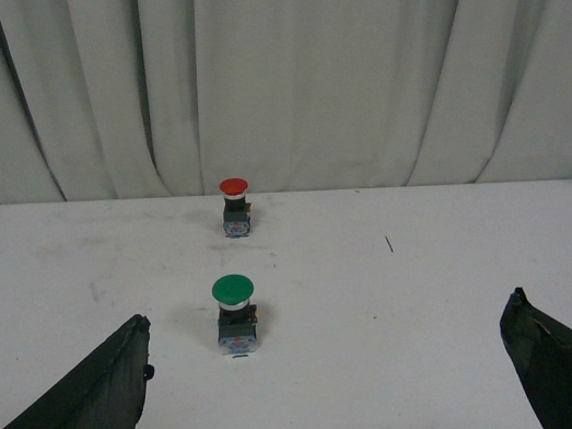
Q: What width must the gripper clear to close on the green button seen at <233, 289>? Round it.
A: 4 centimeters
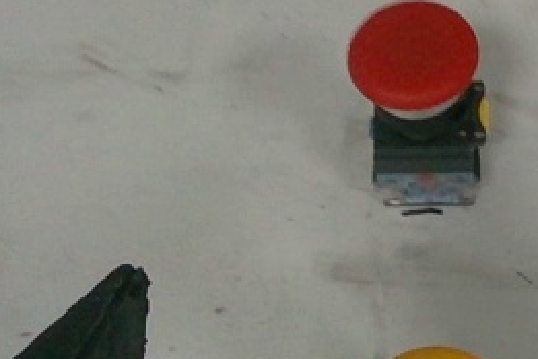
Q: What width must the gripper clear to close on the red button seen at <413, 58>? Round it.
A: 4 centimeters
